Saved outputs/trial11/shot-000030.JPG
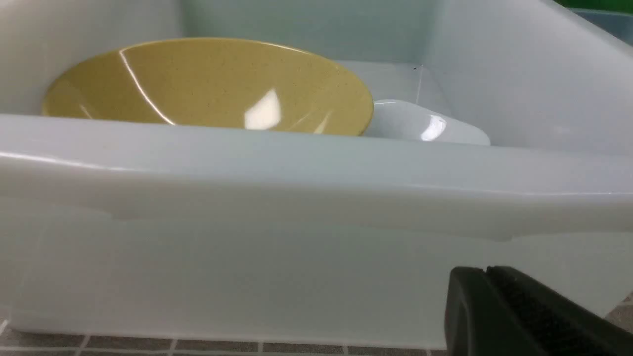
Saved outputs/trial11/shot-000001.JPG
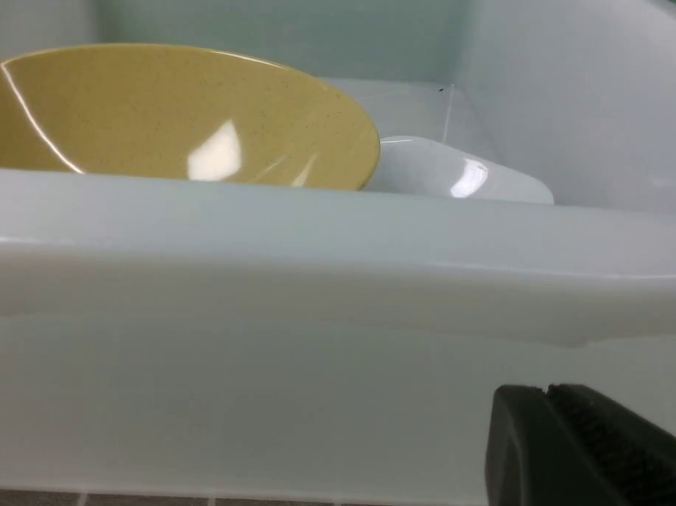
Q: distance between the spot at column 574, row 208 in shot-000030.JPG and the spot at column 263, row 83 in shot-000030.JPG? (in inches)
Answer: 10.9 in.
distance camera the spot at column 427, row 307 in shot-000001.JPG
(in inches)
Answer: 5.2 in.
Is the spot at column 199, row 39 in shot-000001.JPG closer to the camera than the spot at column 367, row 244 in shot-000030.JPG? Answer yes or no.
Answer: No.
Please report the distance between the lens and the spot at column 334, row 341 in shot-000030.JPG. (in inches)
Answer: 8.7 in.
